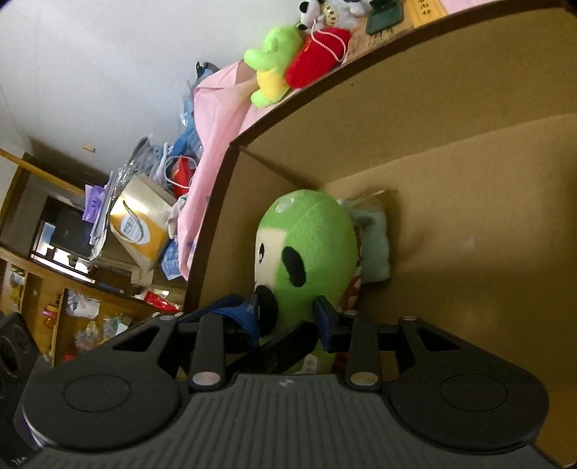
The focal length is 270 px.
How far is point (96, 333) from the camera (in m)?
1.72
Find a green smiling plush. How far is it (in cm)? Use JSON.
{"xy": [305, 253], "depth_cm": 14.5}
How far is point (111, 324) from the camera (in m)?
1.75
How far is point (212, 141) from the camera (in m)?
0.52
